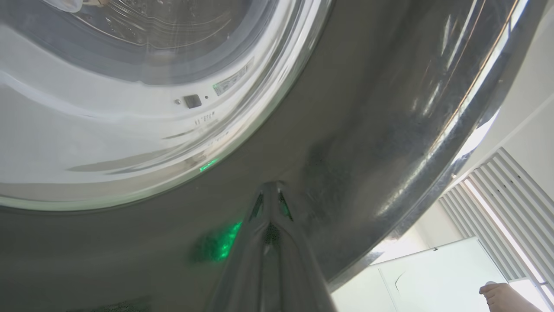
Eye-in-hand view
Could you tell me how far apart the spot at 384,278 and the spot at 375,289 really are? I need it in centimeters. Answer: 10.4 centimeters.
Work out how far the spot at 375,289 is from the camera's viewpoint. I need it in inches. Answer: 56.2 inches.
